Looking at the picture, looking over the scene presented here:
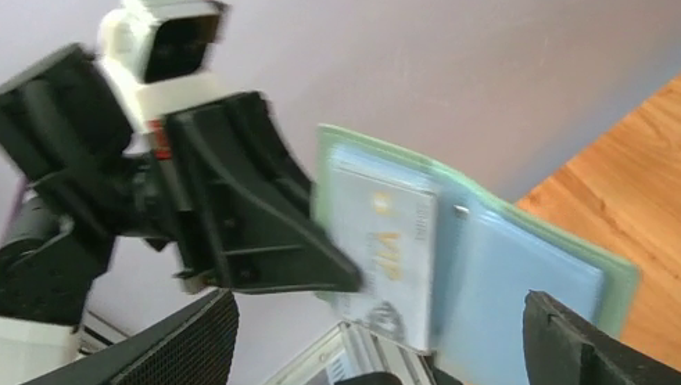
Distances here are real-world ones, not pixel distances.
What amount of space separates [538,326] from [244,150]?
0.741ft

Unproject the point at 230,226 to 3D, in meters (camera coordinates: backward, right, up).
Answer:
(-0.322, -0.056, -0.018)

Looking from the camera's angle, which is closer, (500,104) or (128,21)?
(128,21)

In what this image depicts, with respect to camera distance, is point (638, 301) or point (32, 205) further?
point (638, 301)

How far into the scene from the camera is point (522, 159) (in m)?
0.812

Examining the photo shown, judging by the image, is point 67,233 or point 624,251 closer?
point 67,233

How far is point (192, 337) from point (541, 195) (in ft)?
2.384

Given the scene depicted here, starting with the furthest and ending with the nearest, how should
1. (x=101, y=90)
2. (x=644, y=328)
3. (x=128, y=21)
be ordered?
(x=644, y=328)
(x=101, y=90)
(x=128, y=21)

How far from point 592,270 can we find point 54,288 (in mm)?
328

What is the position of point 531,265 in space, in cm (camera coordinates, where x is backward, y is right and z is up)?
(-22.2, 7.4, -2.8)

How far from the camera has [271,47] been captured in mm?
698

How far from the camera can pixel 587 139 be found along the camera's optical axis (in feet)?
2.679

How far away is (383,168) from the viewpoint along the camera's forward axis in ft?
0.853

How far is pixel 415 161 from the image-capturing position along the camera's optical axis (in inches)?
10.06

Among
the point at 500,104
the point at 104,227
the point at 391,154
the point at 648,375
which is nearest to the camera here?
the point at 648,375

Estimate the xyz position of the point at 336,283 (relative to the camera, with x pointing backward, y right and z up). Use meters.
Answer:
(-0.294, -0.001, -0.045)

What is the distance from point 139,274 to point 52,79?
47.3 cm

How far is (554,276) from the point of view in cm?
21.3

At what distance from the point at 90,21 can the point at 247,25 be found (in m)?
0.158

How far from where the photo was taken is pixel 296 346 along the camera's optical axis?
0.878 metres

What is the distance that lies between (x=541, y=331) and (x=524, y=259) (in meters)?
0.104

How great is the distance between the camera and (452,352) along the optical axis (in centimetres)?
27.6

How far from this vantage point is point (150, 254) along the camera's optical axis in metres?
0.771
